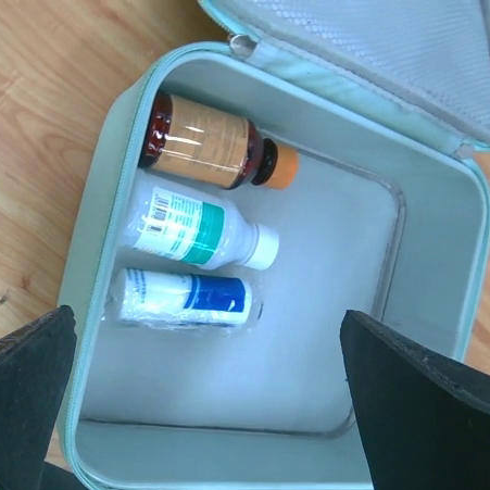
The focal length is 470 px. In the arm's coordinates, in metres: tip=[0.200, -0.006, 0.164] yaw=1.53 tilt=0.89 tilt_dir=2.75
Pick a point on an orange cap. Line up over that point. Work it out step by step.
Orange cap: pixel (278, 181)
Spot straight below the gripper: (116, 279)
Error right in the picture ≈ 0.099 m
Error up in the picture ≈ 0.059 m
Picture right, in the arm's axes = (cos(yaw), sin(yaw)) = (cos(1.53), sin(1.53)) = (0.041, 0.999)
Picture up, in the arm's axes = (-sin(yaw), cos(yaw)) = (-0.999, 0.041)
Move = error right * picture right + error up * picture up = 0.099 * (0.041, 0.999) + 0.059 * (-0.999, 0.041) = (-0.055, 0.101) m
Target = tip + move = (0.200, -0.006) + (-0.055, 0.101) = (0.145, 0.095) m
Distance to move = sqrt((-0.055)^2 + 0.101^2) = 0.115 m
Lined up before the move (within 0.02 m)? 0.115 >= 0.02, so no
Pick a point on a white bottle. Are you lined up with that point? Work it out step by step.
White bottle: pixel (188, 227)
Spot straight below the gripper: (116, 279)
Error right in the picture ≈ 0.035 m
Error up in the picture ≈ 0.029 m
Picture right, in the arm's axes = (cos(yaw), sin(yaw)) = (cos(1.53), sin(1.53)) = (0.041, 0.999)
Picture up, in the arm's axes = (-sin(yaw), cos(yaw)) = (-0.999, 0.041)
Move = error right * picture right + error up * picture up = 0.035 * (0.041, 0.999) + 0.029 * (-0.999, 0.041) = (-0.028, 0.036) m
Target = tip + move = (0.200, -0.006) + (-0.028, 0.036) = (0.172, 0.030) m
Distance to move = sqrt((-0.028)^2 + 0.036^2) = 0.046 m
Lined up (within 0.02 m)? 0.046 >= 0.02, so no
